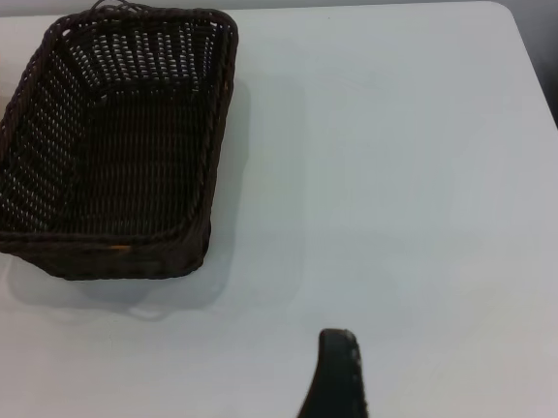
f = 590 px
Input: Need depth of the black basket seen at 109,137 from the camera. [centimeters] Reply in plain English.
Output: It's 61.5 cm away.
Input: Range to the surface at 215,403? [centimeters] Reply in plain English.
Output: I'd estimate 46.2 cm.
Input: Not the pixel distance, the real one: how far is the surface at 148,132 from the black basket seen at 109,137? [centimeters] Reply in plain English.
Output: About 4.0 cm, straight-line.
